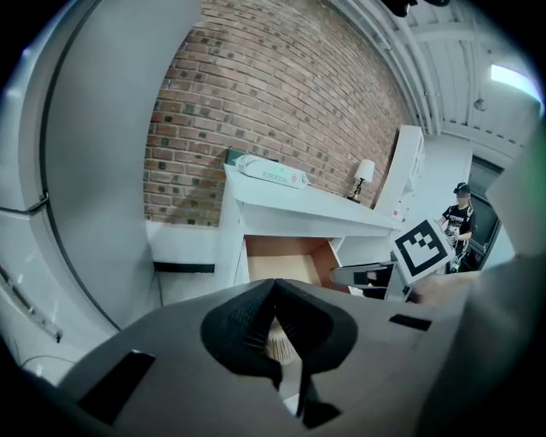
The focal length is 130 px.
If you stretched a string from the spot at [251, 181] straight to the spot at [378, 201], how long would it be? I need it in centimeters. No need to be exact. Leave out the unit.
184
In terms of distance from the camera, does the spot at [212, 280] exceed the spot at [310, 271]?
yes
Tell me how far into the scene the spot at [156, 252] sits, measured from the camera. I need it in centimeters. No need to be exact. Leave out the unit.
64
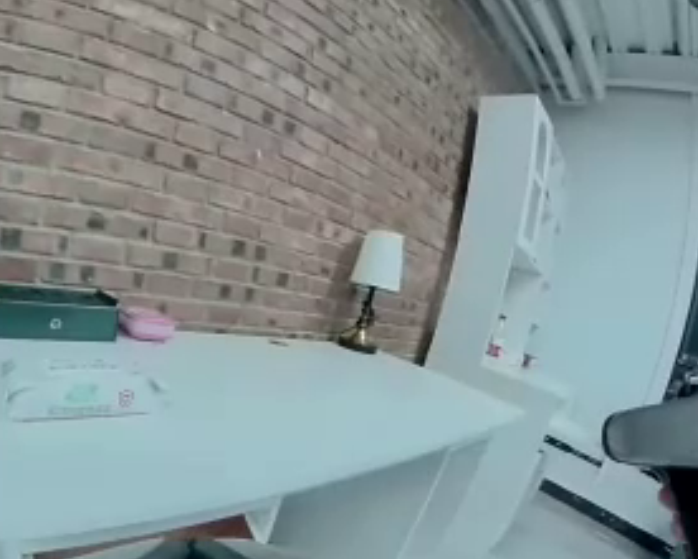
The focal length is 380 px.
If you stretched a string from the spot at [390, 163] straight to the spot at [423, 345], how long would it be? I need it in centimeters. No need to be exact. Leave out the unit.
93
In terms of distance from the camera, does the spot at [494, 355] exceed the spot at [218, 502]?
yes
Tell me how far into the scene the spot at [74, 446] sits, measured from the camera. I need it in centimeters. No need to be exact. Leave out the unit.
27
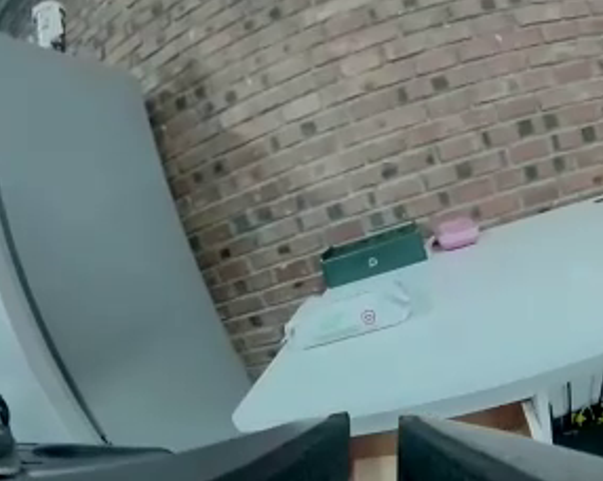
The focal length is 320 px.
If you stretched a string from the spot at [117, 186] straight to the spot at [159, 281], how long would it be? I need it in centimeters. No need to be exact. Leave out the unit.
26
In terms of distance from the camera, does the spot at [479, 370] exceed the spot at [117, 186]?
no
Tell me how far into the scene the spot at [296, 142] sits, measured from the camera. I need it in centimeters. No need to be exact. Leave out the unit.
90
